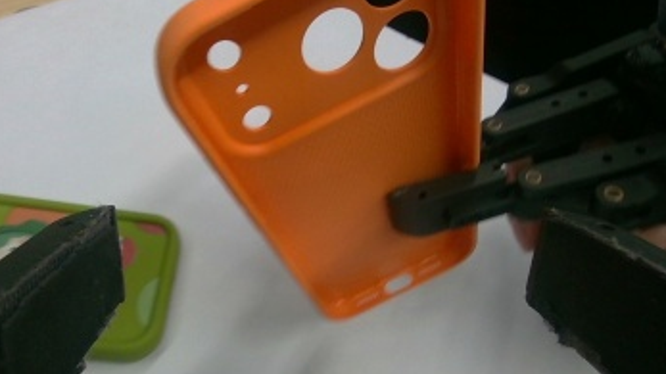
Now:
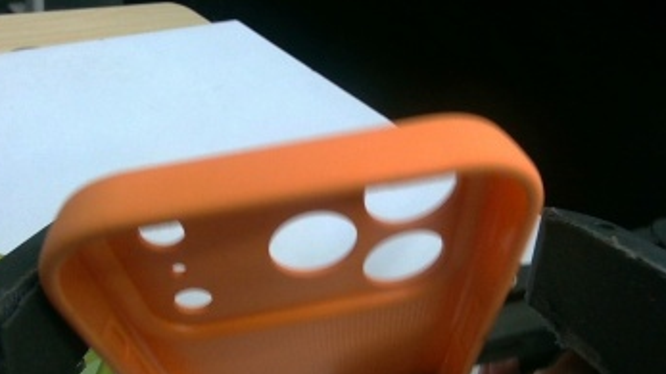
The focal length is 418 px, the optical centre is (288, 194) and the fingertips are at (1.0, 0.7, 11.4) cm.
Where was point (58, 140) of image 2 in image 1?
[77, 94]
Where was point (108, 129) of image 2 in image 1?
[120, 77]
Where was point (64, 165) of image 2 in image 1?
[87, 117]
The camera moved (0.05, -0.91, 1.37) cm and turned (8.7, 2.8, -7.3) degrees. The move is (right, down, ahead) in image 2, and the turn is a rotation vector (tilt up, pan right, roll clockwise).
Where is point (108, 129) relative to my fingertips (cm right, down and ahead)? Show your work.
Match in image 1: (120, 77)
Lens distortion: small
Corrected for the turn = (120, 77) rotated by (-8.7, -2.8, 7.3) degrees = (114, 120)
Shift in y = 120 - 129 = -9 px, too small to triangulate
Depth by eye ~ 30.1 cm
Right of the camera = (x - centre x) * depth / focal length = (108 - 288) * 30.1 / 418 = -13.0 cm
Down from the camera = (y - centre y) * depth / focal length = (129 - 194) * 30.1 / 418 = -4.7 cm
Offset = (right, down, depth) - fingertips = (-13.0, -4.7, 30.1) - (1.0, 0.7, 11.4) = (-14.0, -5.4, 18.7) cm
Is that point where the fingertips would close? no
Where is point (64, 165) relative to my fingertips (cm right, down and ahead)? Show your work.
Match in image 1: (87, 117)
Lens distortion: small, but there's too little parallax to triangulate reliably
Depth by eye ~ 26.3 cm
Right of the camera = (x - centre x) * depth / focal length = (64 - 288) * 26.3 / 418 = -14.1 cm
Down from the camera = (y - centre y) * depth / focal length = (165 - 194) * 26.3 / 418 = -1.8 cm
Offset = (right, down, depth) - fingertips = (-14.1, -1.8, 26.3) - (1.0, 0.7, 11.4) = (-15.1, -2.5, 14.9) cm
Is that point where the fingertips would close? no
